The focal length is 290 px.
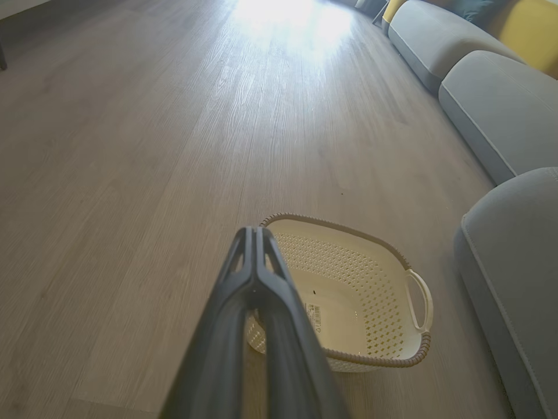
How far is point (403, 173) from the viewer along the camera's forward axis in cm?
106.7

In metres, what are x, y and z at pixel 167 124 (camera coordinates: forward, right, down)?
(0.850, -0.348, -0.264)

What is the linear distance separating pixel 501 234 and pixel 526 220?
5.7 cm

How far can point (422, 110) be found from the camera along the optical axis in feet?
5.129

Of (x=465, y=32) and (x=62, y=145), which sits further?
(x=465, y=32)

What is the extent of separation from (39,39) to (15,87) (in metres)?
0.357

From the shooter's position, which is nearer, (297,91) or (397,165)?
(397,165)

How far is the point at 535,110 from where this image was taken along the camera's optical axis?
107.6 cm

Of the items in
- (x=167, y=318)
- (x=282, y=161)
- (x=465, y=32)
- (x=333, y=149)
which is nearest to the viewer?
(x=167, y=318)

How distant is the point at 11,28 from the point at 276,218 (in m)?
1.310

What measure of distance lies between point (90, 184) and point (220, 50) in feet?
3.314

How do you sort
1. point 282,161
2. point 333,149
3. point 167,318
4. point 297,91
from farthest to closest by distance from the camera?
point 297,91 > point 333,149 > point 282,161 > point 167,318

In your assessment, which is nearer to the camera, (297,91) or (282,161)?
(282,161)

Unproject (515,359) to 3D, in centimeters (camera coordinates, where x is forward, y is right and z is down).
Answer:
(54.9, 44.7, 28.4)

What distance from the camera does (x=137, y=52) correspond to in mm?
1083

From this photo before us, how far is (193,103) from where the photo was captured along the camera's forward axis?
0.965 meters

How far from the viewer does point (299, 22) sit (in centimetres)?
206.1

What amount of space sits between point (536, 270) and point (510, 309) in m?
0.093

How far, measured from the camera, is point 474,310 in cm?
73.1

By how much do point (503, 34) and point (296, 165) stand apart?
215.6 cm

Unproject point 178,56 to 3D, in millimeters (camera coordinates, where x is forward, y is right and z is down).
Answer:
(1163, -433, -657)

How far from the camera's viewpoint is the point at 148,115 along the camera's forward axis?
0.849 m

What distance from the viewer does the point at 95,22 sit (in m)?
1.161
